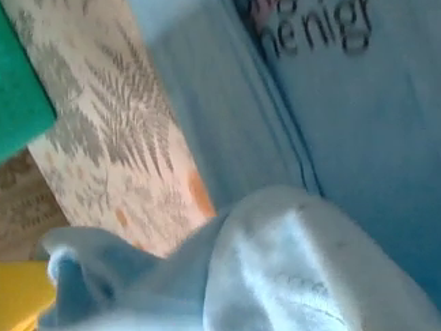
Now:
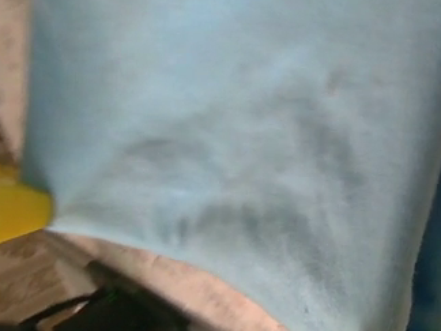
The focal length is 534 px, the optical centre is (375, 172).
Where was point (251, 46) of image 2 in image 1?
out of view
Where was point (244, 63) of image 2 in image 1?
out of view
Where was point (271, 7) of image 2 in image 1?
out of view
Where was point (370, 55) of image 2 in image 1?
out of view
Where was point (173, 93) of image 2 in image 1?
out of view
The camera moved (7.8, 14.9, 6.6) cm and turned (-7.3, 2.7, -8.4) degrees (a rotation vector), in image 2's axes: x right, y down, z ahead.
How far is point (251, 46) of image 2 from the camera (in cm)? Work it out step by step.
Match in image 1: out of view, so can't triangulate
Estimated depth ≈ 17.9 cm
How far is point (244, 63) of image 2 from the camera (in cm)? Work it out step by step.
Match in image 1: out of view, so can't triangulate
Estimated depth ≈ 18.4 cm
